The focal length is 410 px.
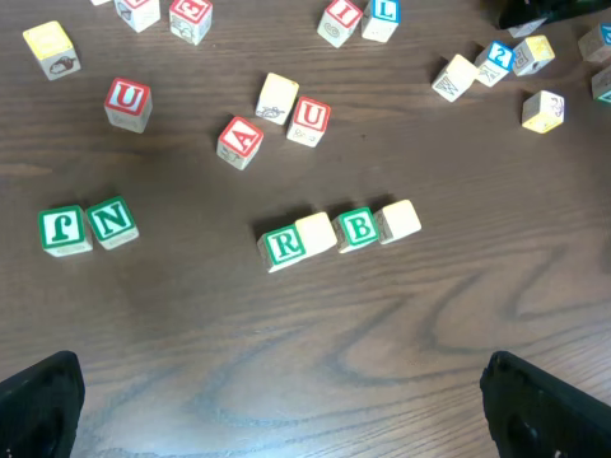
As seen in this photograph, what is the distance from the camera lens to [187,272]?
1.125 feet

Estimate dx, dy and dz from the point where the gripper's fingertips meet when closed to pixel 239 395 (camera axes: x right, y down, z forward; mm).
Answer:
(-46, 100, 235)

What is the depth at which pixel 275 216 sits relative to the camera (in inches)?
14.82

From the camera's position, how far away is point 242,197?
372mm

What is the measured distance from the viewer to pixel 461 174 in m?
0.444

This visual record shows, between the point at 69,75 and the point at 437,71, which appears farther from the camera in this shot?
the point at 437,71

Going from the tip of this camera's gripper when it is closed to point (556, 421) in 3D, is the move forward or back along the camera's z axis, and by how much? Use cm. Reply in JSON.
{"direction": "back", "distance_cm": 2.4}

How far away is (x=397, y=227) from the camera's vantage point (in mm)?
372

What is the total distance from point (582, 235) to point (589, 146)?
0.379 feet

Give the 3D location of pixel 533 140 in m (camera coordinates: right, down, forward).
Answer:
(0.257, -0.100, 0.483)

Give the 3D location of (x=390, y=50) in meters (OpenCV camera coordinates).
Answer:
(0.092, -0.197, 0.461)

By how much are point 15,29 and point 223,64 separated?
0.616ft

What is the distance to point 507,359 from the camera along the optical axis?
89 millimetres

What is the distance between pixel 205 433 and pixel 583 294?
15.75 inches

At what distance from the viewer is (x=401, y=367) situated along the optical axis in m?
0.373

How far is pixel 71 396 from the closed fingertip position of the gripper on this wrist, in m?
0.046

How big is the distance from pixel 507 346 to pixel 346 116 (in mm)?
273

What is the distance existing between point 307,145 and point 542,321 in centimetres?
29.2

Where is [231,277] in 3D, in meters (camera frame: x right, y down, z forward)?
(-0.064, 0.042, 0.352)

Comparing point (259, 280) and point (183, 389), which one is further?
point (259, 280)

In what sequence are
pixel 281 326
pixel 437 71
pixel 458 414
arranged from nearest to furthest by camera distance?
1. pixel 281 326
2. pixel 458 414
3. pixel 437 71

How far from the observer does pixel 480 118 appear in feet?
1.544

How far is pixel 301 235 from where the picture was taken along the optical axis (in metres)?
0.346

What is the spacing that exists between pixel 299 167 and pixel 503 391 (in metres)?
0.325

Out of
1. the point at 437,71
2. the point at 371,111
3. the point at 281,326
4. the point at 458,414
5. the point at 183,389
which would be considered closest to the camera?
the point at 183,389

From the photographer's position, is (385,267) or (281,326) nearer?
(281,326)

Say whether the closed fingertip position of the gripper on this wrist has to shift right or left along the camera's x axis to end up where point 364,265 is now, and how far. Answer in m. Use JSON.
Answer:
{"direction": "right", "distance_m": 0.061}
